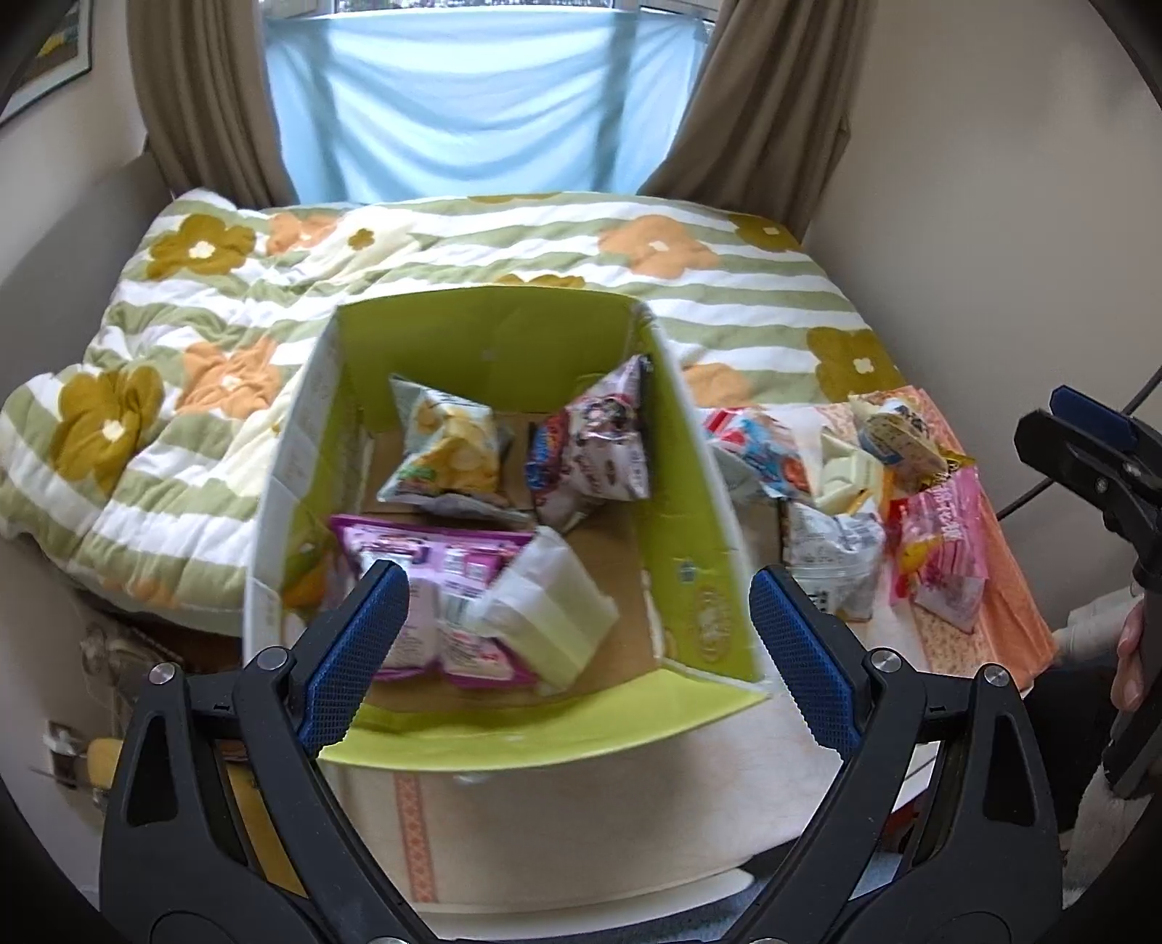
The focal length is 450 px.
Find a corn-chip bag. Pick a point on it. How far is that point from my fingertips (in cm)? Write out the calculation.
Where the fingertips would meet: pixel (580, 563), depth ≈ 13.1 cm
Corn-chip bag: pixel (447, 451), depth ≈ 28.4 cm
Ahead = object depth − fingertip depth = 28.4 − 13.1 = 15.3 cm
Right of the fingertips ≈ -8.7 cm
Down from the fingertips ≈ -3.2 cm
Distance = √(ahead² + right² + down²) = √(15.3² + (-8.7)² + (-3.2)²) = 17.9 cm
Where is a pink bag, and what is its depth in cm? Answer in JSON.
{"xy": [945, 545], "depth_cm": 28.9}
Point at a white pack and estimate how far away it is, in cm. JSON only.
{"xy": [545, 611], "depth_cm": 23.2}
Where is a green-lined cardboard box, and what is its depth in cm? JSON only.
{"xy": [683, 465], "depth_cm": 27.6}
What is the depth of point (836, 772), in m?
0.236
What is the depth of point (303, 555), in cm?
22.3
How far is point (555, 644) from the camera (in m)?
0.237
